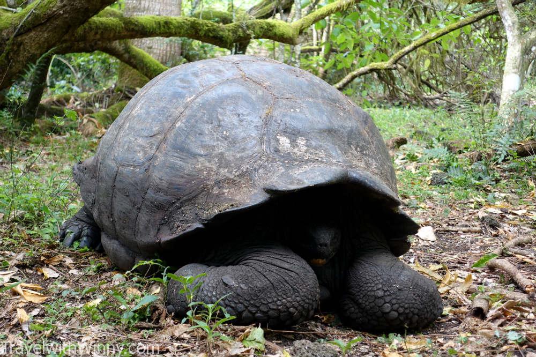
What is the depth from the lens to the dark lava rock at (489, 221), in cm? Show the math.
Edge pixels: (479, 218), (500, 225)
Physical size across the line of sight ≈ 18.6 cm
Size in pixels = √((500 − 479)² + (225 − 218)²) = 22 px
Focal length ≈ 520 px
Distance = focal length × physical size ÷ size in pixels = 520 × 18.6 ÷ 22 = 439.6 cm
